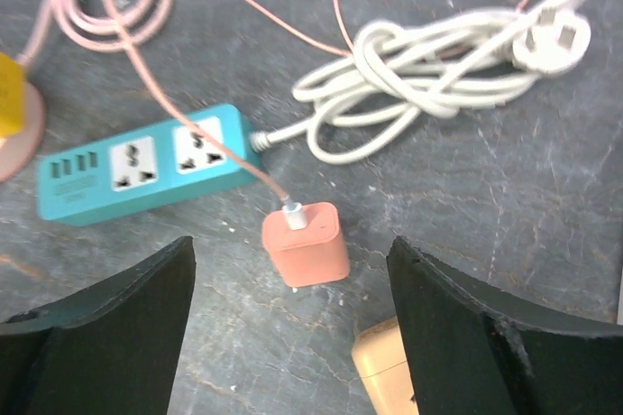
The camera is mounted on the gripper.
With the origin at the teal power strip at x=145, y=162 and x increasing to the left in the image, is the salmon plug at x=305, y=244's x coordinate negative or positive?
Negative.
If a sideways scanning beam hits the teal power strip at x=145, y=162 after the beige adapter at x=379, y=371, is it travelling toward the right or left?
Left.
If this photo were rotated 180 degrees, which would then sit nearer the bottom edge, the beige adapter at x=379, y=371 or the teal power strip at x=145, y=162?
The teal power strip.
